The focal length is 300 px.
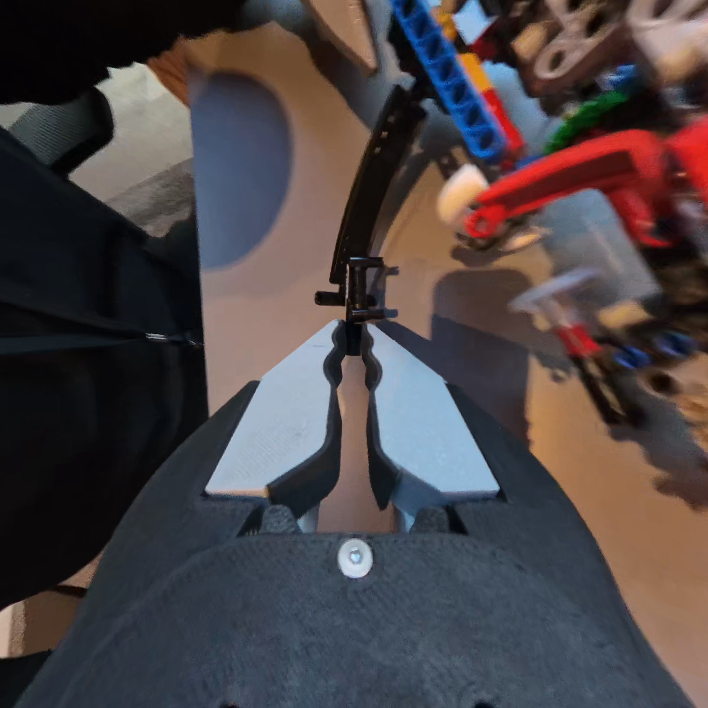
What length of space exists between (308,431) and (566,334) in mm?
73

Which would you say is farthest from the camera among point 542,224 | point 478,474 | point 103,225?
point 103,225

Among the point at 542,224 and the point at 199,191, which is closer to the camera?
the point at 542,224

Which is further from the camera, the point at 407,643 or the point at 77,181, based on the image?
the point at 77,181

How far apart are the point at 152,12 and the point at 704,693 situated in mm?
496

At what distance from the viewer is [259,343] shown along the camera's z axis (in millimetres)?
207

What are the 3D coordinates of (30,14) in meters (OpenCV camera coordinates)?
(-0.240, -0.252, 0.221)

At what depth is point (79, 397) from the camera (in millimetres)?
220

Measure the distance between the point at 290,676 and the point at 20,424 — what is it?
10.00 inches

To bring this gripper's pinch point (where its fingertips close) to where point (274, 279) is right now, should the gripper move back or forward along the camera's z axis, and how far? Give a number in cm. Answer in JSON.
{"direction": "forward", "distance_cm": 5.2}

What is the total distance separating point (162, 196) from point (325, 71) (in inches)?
56.40

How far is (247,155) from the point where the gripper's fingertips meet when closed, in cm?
16.6

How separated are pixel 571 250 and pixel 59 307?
33.6 cm

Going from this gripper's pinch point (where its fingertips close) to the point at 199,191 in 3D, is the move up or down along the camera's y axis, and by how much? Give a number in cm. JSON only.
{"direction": "up", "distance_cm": 11.4}

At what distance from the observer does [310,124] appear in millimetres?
199

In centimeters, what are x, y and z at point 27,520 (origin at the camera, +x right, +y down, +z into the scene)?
(-21.5, 11.0, 19.5)

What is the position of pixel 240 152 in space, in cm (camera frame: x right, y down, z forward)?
(-8.4, -15.0, 22.0)

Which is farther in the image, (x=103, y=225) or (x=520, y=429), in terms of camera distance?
(x=103, y=225)

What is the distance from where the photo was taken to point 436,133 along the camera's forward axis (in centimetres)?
16.8

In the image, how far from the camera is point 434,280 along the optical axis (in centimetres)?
16.5

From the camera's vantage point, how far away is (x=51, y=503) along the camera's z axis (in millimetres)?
206

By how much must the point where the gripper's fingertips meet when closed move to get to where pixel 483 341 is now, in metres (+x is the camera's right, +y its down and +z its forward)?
(0.068, 0.008, 0.002)

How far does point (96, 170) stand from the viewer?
1431 millimetres

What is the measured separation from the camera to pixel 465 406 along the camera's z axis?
8.7cm

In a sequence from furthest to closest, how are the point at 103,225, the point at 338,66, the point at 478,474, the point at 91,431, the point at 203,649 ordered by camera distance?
1. the point at 103,225
2. the point at 91,431
3. the point at 338,66
4. the point at 478,474
5. the point at 203,649

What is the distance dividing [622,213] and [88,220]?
0.387m

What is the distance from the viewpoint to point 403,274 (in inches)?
6.76
